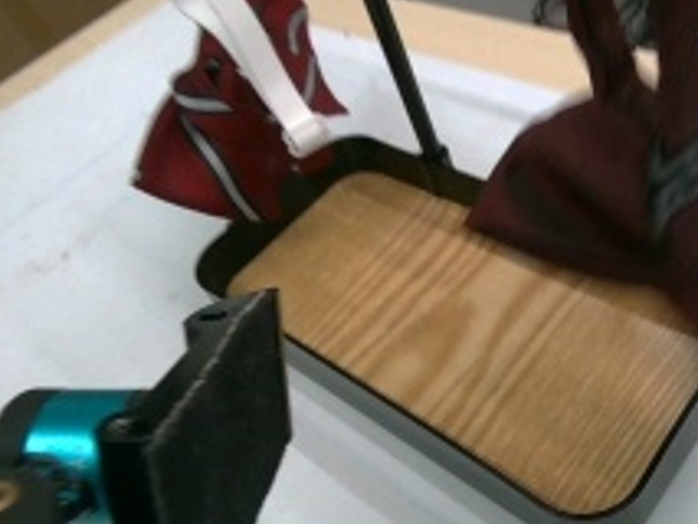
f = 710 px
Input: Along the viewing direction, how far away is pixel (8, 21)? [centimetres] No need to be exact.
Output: Around 180 centimetres
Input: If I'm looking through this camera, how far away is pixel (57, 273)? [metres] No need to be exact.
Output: Around 0.38 metres
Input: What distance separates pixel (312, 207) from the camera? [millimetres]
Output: Around 336 millimetres
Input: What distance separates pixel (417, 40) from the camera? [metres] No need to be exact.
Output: Around 0.44 metres
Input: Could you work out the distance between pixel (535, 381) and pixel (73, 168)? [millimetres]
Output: Around 325 millimetres
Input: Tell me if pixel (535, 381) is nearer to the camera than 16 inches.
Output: Yep
